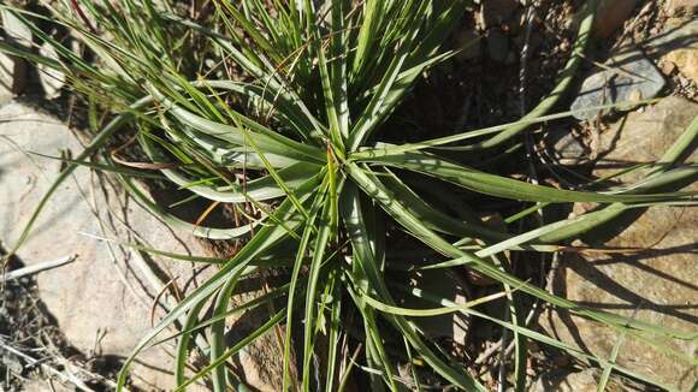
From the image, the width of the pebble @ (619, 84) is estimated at three centimetres.
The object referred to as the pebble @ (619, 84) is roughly five centimetres long.
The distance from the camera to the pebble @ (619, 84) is forty-five centimetres.
